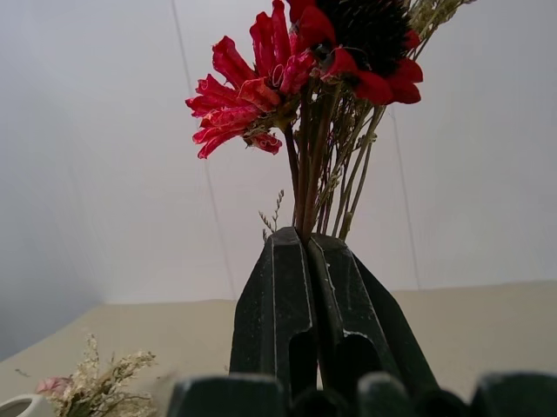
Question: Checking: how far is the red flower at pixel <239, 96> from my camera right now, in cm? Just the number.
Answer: 10

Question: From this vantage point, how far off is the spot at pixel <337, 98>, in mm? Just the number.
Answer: 100

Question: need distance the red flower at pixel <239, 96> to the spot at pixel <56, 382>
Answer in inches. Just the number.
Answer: 16

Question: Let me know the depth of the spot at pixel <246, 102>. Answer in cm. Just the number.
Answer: 11

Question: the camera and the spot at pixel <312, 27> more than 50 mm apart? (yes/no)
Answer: yes

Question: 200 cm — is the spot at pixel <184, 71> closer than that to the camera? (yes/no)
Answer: yes

